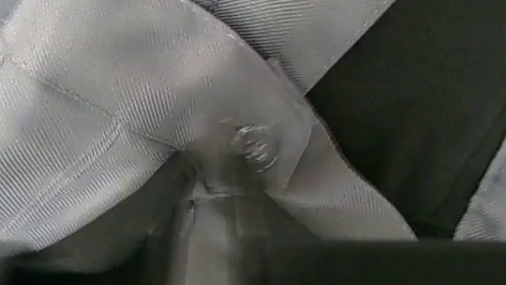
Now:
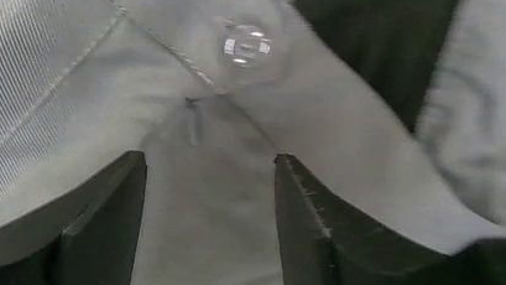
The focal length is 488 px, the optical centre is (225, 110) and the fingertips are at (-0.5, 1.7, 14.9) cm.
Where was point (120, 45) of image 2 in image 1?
[120, 153]
